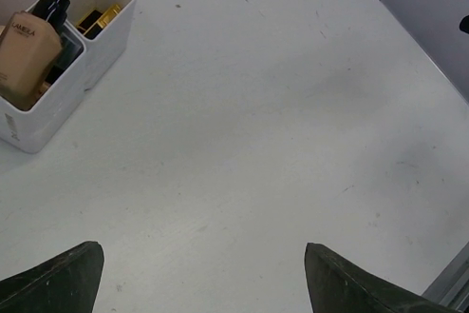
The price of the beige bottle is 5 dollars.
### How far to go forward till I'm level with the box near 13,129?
It's 17.0 cm.

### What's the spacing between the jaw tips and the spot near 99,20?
That's about 32.7 cm.

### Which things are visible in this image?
The image shows a pale, scuffed surface, white containers holding a beige bottle and some black and gold items, and two dark gripper fingers.

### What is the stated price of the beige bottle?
The stated price of the beige bottle is 5 dollars.

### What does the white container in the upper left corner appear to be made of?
White plastic

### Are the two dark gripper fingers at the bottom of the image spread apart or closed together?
Spread apart

